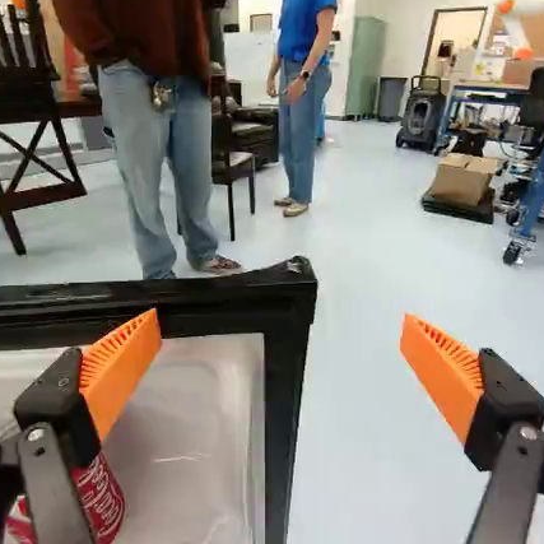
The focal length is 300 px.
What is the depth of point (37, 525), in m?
0.075
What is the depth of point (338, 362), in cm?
112.2
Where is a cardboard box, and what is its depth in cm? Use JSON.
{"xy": [464, 175], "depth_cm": 240.0}
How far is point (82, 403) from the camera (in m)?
0.109
